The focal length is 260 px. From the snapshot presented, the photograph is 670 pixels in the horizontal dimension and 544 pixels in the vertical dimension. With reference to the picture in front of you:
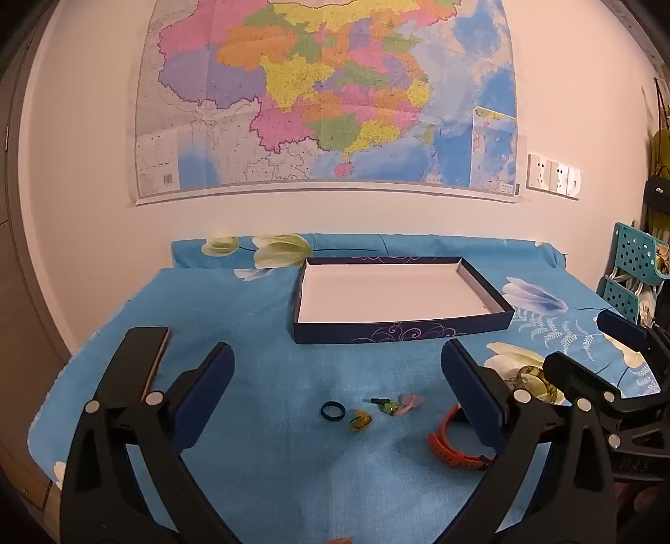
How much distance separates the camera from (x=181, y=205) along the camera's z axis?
0.490 metres

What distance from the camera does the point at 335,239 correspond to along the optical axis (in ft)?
1.706

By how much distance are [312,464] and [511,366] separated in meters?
0.244

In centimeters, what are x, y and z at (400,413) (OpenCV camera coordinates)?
(5.8, 13.1, 20.4)

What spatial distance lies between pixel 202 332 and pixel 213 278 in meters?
0.158

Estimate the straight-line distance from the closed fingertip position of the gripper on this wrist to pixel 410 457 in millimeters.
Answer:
136

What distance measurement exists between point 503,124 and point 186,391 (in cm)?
67.0

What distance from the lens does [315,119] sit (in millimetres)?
432

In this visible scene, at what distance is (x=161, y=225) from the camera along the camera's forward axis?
1.657 ft

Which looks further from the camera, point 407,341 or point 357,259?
point 357,259

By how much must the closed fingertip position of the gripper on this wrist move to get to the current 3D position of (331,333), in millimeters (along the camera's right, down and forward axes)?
(-6, 38, 157)

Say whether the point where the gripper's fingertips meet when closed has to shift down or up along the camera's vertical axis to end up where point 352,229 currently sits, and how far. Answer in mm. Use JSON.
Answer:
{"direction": "up", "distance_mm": 119}

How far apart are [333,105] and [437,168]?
0.246 m

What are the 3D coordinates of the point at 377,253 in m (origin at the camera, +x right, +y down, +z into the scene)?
(0.081, -0.033, 0.518)

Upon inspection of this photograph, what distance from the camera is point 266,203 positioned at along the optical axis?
49.9 cm

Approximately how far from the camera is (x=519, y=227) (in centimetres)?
53.0

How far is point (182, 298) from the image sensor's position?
369mm

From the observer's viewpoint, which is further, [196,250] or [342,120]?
[196,250]

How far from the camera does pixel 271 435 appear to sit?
182 millimetres

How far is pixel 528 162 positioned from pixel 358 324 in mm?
578

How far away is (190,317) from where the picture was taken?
32.5 centimetres

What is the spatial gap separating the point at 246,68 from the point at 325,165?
0.898 feet

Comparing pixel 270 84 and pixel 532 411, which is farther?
pixel 270 84

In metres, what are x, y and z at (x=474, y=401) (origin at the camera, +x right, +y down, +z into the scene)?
(0.050, 0.048, 0.075)

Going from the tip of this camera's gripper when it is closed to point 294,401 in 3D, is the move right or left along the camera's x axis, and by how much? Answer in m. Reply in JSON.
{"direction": "left", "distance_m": 0.040}

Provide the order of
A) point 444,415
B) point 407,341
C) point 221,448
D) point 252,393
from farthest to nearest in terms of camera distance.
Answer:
1. point 407,341
2. point 252,393
3. point 444,415
4. point 221,448

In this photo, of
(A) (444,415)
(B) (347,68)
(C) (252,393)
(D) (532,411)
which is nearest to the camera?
(D) (532,411)
